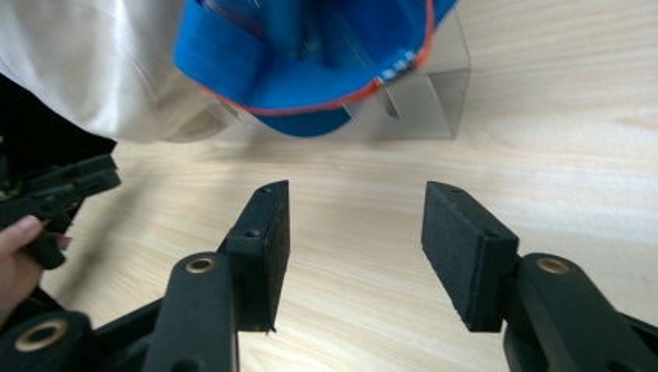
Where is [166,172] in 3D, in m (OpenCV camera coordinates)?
(-0.210, -0.017, 0.437)

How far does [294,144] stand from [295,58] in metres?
0.162

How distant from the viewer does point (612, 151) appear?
0.182 m

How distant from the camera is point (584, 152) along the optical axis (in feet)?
0.621

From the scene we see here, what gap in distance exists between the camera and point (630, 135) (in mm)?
181

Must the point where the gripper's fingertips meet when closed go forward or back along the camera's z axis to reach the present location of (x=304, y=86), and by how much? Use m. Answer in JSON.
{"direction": "forward", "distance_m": 0.054}

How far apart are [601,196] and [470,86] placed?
0.371ft

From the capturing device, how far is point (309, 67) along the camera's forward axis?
167 mm

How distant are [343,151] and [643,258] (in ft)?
0.649

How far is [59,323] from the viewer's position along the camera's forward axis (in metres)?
0.054

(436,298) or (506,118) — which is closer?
(436,298)

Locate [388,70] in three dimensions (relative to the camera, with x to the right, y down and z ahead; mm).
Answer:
(29, -55, 161)

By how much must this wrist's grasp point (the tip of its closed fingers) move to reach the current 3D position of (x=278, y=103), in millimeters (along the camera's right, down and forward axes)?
(-34, -47, 55)

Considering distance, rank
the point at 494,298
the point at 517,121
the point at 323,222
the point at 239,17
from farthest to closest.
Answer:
the point at 323,222, the point at 517,121, the point at 239,17, the point at 494,298

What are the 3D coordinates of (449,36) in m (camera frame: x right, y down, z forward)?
(0.084, -0.104, 0.234)

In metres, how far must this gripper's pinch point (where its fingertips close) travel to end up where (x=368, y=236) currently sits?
0.133

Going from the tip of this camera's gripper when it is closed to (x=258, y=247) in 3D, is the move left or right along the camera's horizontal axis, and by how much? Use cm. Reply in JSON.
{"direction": "left", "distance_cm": 2.4}

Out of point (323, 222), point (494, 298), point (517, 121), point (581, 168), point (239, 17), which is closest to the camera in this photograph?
point (494, 298)

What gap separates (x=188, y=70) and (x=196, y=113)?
123 millimetres

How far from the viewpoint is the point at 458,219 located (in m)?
0.080

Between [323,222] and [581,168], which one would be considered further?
[323,222]

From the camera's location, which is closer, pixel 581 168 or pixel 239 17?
pixel 239 17

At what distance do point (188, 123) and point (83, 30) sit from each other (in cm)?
10.1

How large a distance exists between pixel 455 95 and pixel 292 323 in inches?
8.12

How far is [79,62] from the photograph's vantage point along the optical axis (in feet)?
0.668

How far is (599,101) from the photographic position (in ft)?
0.644

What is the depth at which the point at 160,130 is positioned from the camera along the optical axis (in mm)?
242
